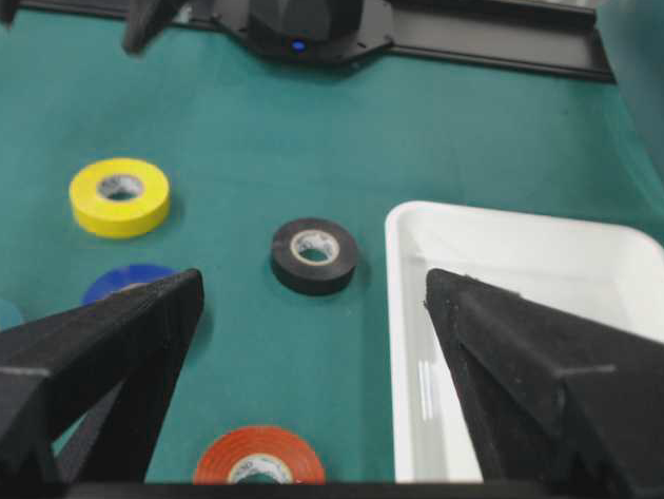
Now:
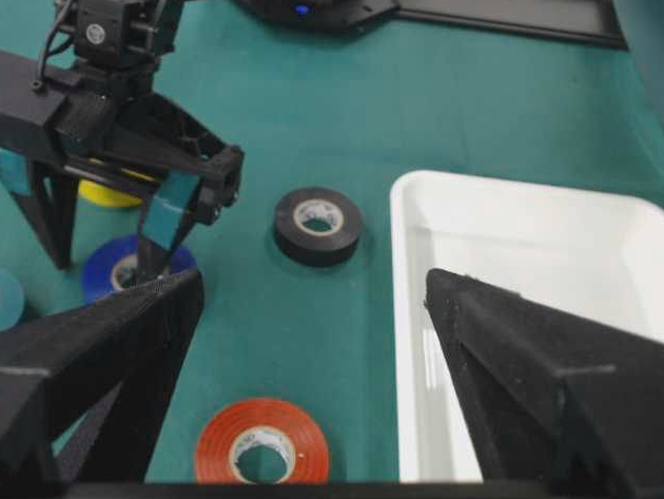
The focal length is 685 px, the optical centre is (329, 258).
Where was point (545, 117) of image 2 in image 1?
[536, 149]
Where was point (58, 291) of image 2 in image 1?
hidden
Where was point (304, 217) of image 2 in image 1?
[300, 247]
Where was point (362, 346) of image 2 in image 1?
[358, 374]
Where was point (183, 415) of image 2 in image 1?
[181, 442]
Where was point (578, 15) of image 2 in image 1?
[566, 49]
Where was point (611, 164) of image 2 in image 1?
[602, 194]
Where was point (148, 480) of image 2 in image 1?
on the gripper
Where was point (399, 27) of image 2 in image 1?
[393, 63]
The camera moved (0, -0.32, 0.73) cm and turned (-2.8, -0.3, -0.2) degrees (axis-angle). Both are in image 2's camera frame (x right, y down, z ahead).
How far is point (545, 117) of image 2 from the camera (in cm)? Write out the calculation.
Same point in image 1: (536, 149)
Lens distortion: small
Without the rotation = (536, 149) rotated by (2.8, 0.3, 0.2) degrees = (542, 115)
Parallax in x = 542 - 545 = -3 px, too small to triangulate
Depth by eye ~ 65.2 cm
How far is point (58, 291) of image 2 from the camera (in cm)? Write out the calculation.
Same point in image 1: hidden, so can't triangulate
Depth by eye ~ 44.3 cm
